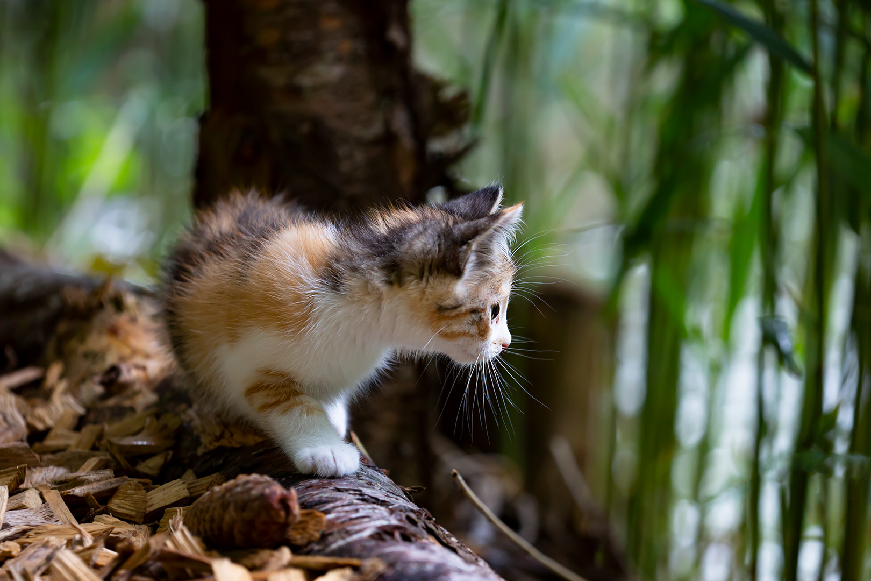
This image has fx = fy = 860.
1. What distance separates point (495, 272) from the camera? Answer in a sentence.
It's 20.1 inches away.
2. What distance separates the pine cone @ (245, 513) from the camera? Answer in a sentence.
It's 15.2 inches away.
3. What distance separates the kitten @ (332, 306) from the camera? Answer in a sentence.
It's 19.5 inches away.
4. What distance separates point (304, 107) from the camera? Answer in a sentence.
It's 25.2 inches away.
